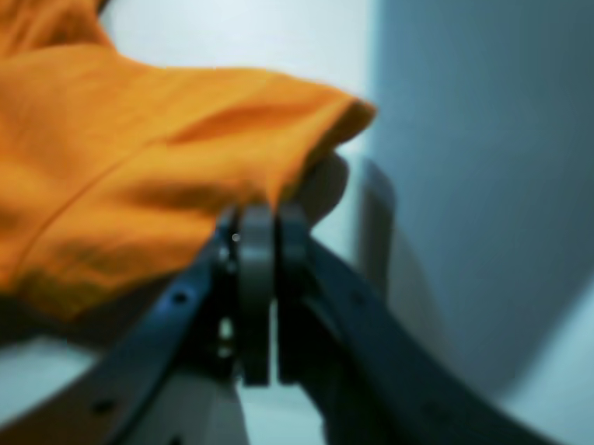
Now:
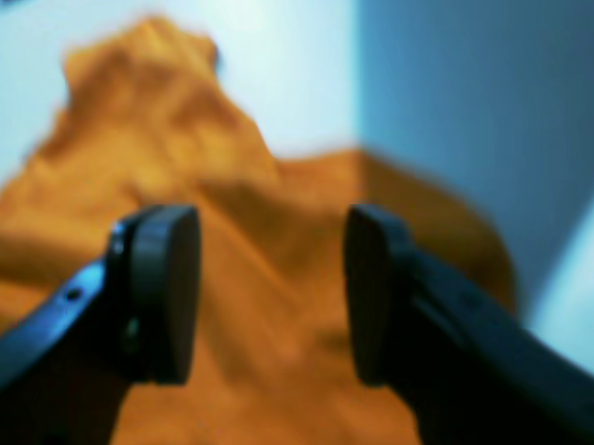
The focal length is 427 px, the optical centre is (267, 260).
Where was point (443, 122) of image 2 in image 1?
[465, 106]
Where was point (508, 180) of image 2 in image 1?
[531, 189]
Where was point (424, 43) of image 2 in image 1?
[450, 2]
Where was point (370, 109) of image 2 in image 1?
[380, 76]
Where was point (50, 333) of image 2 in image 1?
on the gripper
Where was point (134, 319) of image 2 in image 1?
on the gripper
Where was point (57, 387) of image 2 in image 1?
on the gripper
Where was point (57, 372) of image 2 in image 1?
on the gripper
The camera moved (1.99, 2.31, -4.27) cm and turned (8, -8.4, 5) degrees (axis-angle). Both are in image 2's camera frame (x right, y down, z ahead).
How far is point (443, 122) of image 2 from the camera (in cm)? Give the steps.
Match in image 1: (465, 106)
Lens distortion: small
With the camera's turn undone = (465, 106) rotated by (-8, 8.4, -5) degrees = (523, 141)
Parallax in x = 523 - 443 = 80 px
Pixels from centre = 523 - 267 = 256 px
Depth = (focal length * move right - pixels from centre * move ahead) / parallax = (427 * 1.99 - 256 * (-4.27)) / 80 = (849.73 - (-1093.12)) / 80 = 1942.85 / 80 = 24.3 cm
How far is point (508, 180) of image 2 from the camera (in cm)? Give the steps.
Match in image 1: (531, 189)
Lens distortion: small
With the camera's turn undone = (531, 189) rotated by (-8, 8.4, -5) degrees = (615, 217)
Parallax in x = 615 - 508 = 107 px
Pixels from centre = 615 - 267 = 348 px
Depth = (focal length * move right - pixels from centre * move ahead) / parallax = (427 * 1.99 - 348 * (-4.27)) / 107 = (849.73 - (-1485.96)) / 107 = 2335.69 / 107 = 21.8 cm
